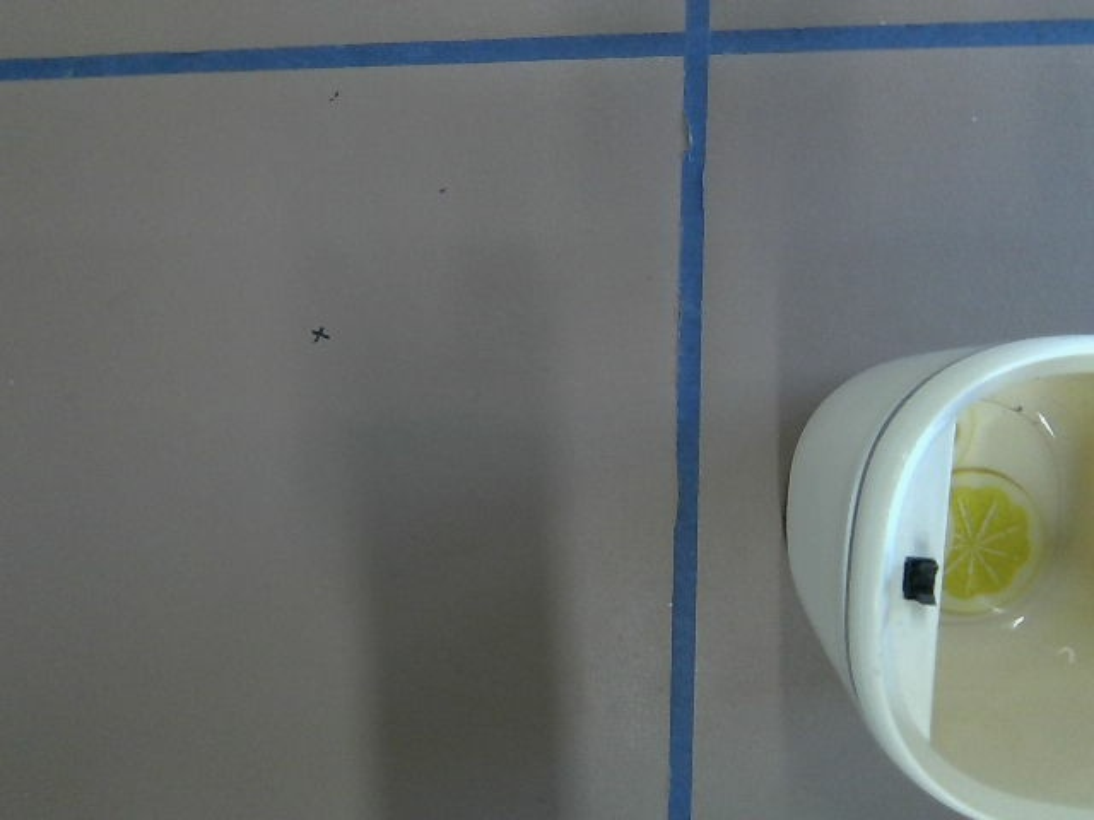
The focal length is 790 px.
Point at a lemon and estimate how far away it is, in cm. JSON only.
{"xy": [994, 545], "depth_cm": 32.9}
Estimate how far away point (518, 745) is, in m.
0.360
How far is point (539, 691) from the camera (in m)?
0.358
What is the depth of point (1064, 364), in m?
0.200
